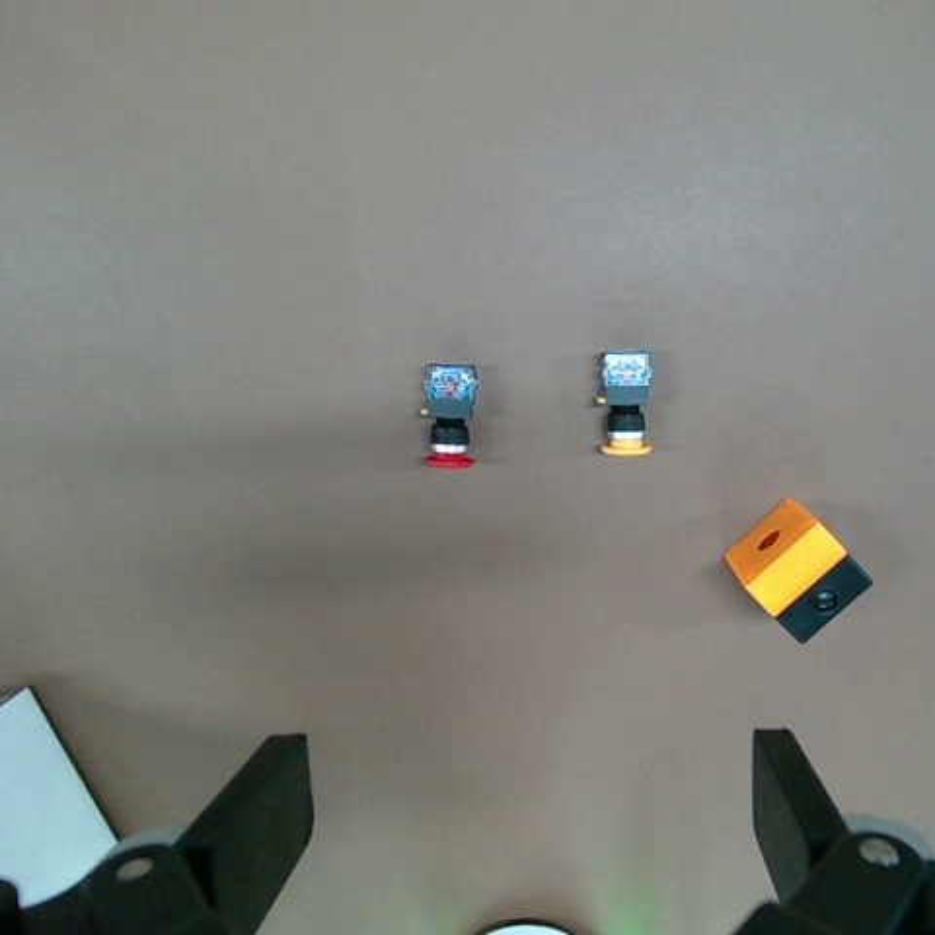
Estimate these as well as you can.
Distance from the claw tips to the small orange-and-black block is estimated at 41.2 cm.
